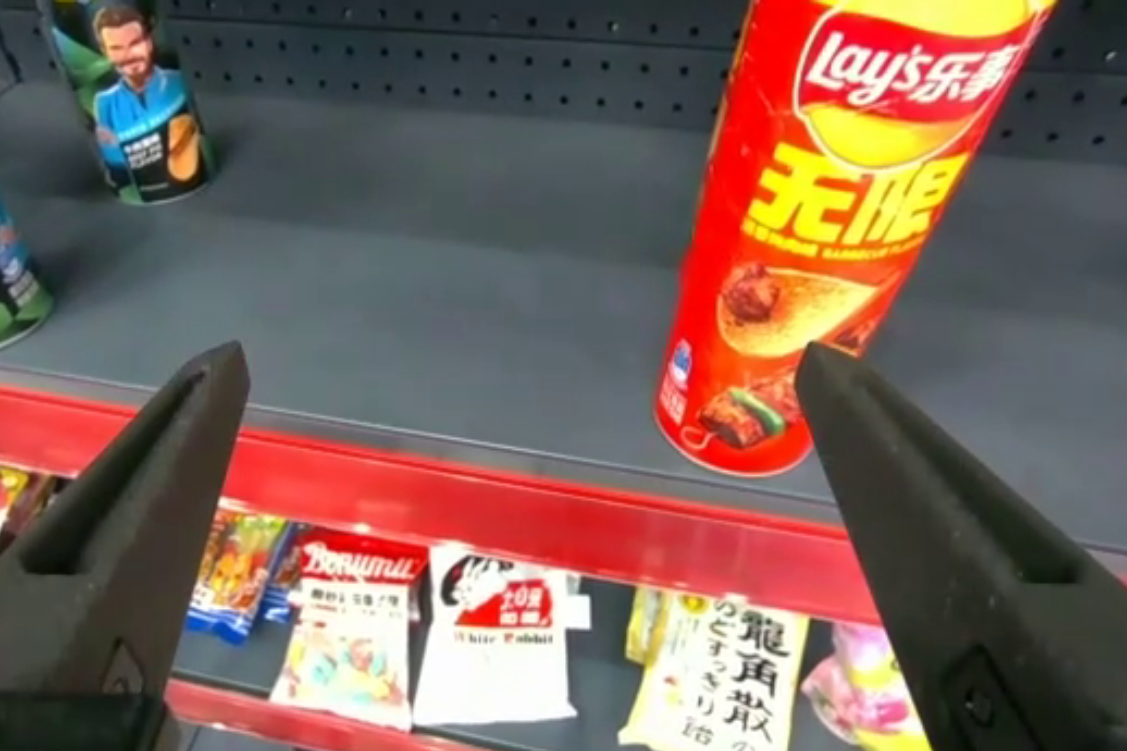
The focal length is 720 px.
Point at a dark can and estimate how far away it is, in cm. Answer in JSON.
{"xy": [114, 57], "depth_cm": 35.9}
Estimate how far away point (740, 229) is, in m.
0.207
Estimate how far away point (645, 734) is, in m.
0.595
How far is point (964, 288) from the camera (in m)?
0.360
